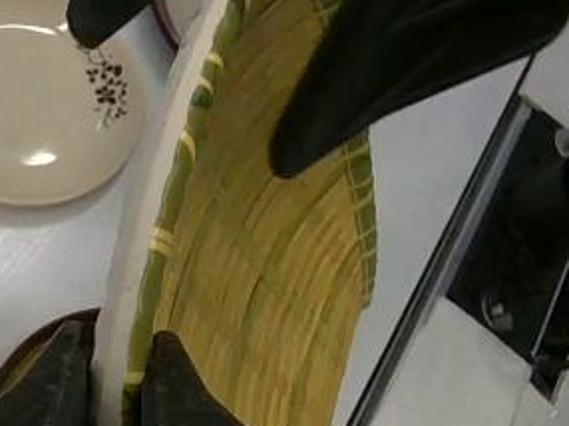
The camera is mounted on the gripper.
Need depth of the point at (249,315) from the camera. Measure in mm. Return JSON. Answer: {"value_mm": 237}
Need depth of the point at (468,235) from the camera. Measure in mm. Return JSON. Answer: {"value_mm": 577}
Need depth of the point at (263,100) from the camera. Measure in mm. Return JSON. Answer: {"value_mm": 210}
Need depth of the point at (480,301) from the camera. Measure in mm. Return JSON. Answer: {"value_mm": 561}
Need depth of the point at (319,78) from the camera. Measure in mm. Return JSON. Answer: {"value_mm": 166}
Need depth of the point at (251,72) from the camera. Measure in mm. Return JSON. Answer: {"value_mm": 200}
